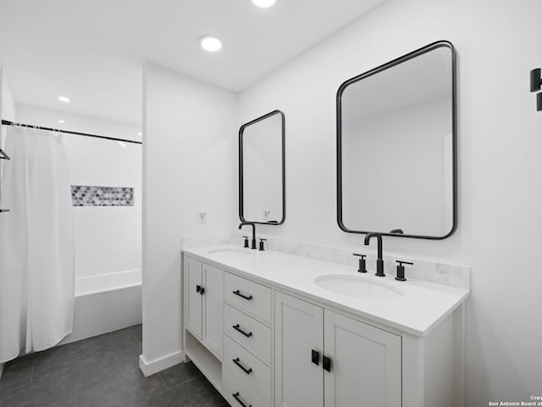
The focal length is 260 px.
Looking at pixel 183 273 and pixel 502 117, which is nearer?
pixel 502 117

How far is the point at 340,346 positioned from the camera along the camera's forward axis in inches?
38.9

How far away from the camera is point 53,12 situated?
1.47m

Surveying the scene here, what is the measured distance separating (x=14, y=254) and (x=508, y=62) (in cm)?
333

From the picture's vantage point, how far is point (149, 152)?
1968mm

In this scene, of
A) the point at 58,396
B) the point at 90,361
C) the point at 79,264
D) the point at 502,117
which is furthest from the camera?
the point at 79,264

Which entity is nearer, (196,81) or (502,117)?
(502,117)

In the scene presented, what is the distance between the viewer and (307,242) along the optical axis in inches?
73.1

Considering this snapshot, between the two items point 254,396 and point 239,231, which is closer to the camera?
point 254,396

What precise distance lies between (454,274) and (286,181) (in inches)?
47.5

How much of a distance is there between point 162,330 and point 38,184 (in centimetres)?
167

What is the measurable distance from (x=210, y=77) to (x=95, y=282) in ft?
8.98

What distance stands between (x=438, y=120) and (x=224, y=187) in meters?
1.74

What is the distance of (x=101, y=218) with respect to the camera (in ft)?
10.4

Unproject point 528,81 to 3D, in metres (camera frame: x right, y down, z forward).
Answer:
(0.99, -0.47, 1.01)

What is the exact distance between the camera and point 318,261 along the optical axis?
1707 millimetres

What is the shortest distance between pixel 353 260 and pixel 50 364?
249cm

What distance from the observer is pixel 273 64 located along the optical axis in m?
2.04

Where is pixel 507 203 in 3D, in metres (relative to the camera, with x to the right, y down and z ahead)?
(0.95, 0.00, 1.06)

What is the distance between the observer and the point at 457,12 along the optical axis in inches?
46.8

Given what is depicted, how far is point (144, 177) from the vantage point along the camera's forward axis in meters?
1.98

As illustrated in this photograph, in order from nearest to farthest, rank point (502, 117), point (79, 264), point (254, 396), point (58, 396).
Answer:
1. point (502, 117)
2. point (254, 396)
3. point (58, 396)
4. point (79, 264)

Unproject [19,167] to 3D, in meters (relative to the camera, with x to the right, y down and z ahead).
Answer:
(-2.10, -0.30, 2.11)
